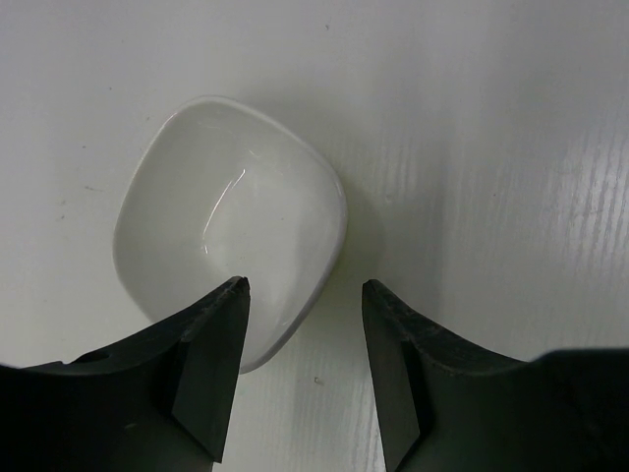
Which is closer to where the photo was taken from, the white bowl @ x=231, y=226 or the counter @ x=491, y=118? Closer: the counter
Which has the lower depth value, the surface at x=265, y=211 or the surface at x=41, y=70? It's the surface at x=265, y=211.
Q: distance between the white bowl @ x=231, y=226 and the counter @ x=491, y=118? Best guess: 133 millimeters.
Work out how far the surface at x=440, y=452 is from the camera's viewpoint. Depth: 61 millimeters.
